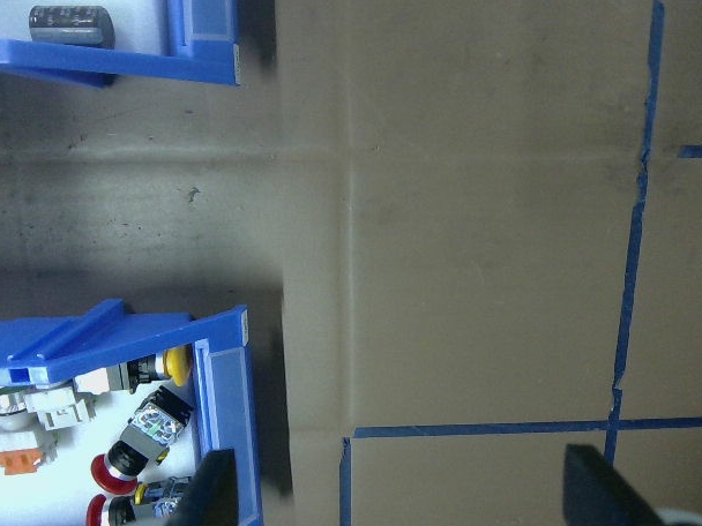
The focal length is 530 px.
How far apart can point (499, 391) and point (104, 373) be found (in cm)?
31.4

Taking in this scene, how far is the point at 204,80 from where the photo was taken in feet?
1.10

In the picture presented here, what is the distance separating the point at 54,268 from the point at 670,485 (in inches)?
22.44

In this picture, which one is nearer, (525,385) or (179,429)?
(179,429)

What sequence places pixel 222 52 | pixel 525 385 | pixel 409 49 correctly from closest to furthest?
pixel 222 52
pixel 409 49
pixel 525 385

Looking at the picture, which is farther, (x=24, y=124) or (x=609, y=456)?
(x=609, y=456)

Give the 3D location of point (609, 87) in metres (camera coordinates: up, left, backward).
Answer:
(0.135, -0.198, -0.407)

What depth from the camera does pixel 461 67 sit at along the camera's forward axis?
15.78 inches

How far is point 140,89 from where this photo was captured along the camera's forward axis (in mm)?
398

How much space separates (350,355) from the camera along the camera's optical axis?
44.9 centimetres

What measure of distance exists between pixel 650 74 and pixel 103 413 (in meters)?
0.50

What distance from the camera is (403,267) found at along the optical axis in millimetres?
433

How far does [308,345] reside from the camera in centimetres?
44.5

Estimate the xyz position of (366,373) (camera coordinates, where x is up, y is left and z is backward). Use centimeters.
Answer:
(-9.4, -1.3, -45.2)

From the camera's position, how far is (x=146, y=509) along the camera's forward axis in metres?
0.43

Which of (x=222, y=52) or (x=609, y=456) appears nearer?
(x=222, y=52)

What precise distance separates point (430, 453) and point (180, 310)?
0.25 metres

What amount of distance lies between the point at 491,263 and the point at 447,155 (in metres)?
0.10

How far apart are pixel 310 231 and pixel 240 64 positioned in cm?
13.4

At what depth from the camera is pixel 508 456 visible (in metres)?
0.47

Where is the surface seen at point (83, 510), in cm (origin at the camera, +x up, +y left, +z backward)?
(-21.0, 22.7, -45.4)

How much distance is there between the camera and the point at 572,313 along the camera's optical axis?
1.464ft

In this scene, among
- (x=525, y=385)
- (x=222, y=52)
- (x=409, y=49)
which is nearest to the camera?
(x=222, y=52)
